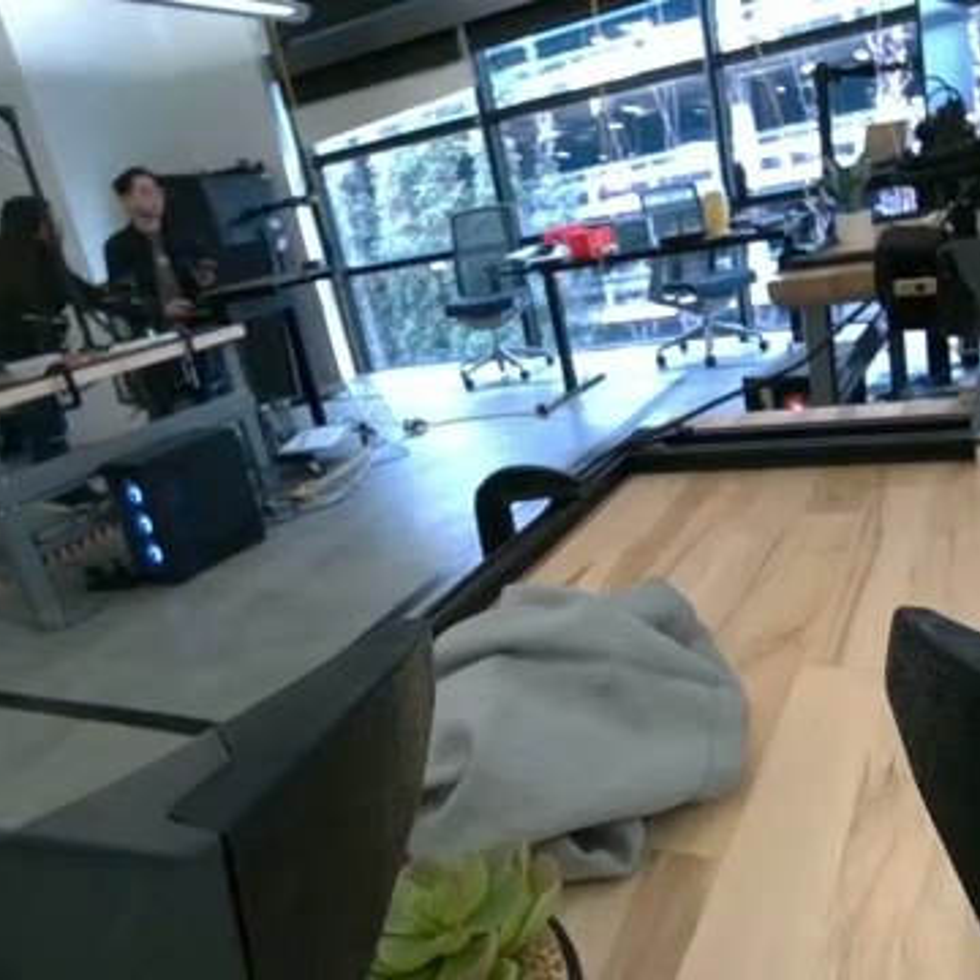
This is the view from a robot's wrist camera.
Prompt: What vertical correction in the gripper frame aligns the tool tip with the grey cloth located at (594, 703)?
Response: down by 16.0 cm

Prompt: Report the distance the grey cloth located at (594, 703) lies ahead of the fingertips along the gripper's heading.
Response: 23.6 cm

